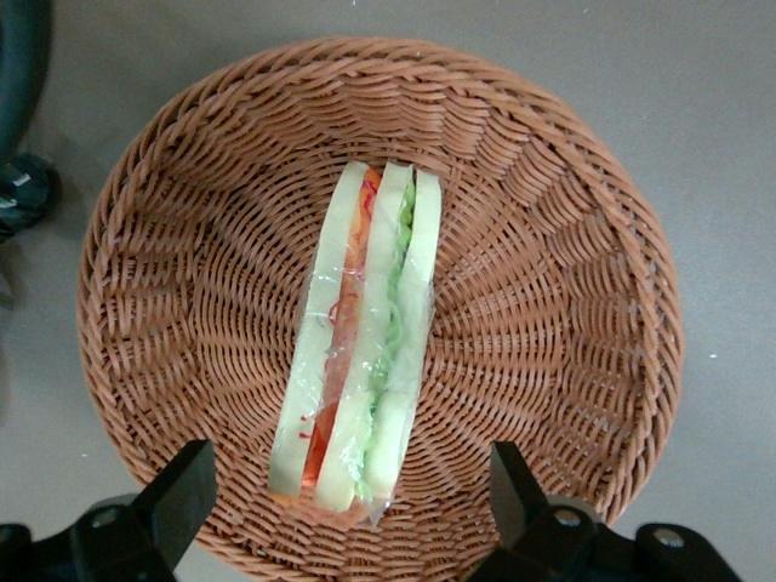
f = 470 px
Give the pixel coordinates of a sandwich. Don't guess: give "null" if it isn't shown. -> (361, 352)
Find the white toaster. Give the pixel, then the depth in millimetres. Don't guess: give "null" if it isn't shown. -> null
